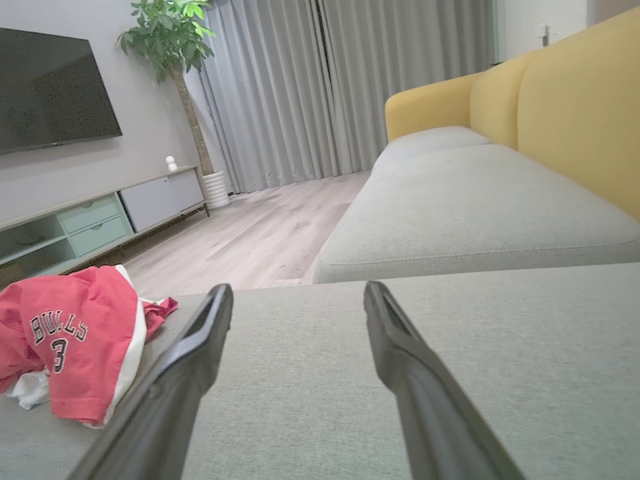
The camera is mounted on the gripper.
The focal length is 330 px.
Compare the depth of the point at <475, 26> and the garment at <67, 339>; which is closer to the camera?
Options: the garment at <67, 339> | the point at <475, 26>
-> the garment at <67, 339>
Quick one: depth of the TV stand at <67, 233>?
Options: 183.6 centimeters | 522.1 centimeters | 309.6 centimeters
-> 183.6 centimeters
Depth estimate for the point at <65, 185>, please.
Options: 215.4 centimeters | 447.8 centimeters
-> 215.4 centimeters
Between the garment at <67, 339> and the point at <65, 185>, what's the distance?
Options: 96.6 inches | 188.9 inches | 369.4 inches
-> 96.6 inches
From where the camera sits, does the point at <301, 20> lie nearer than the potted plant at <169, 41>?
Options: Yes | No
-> No
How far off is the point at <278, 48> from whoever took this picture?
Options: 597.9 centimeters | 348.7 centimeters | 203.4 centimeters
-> 348.7 centimeters
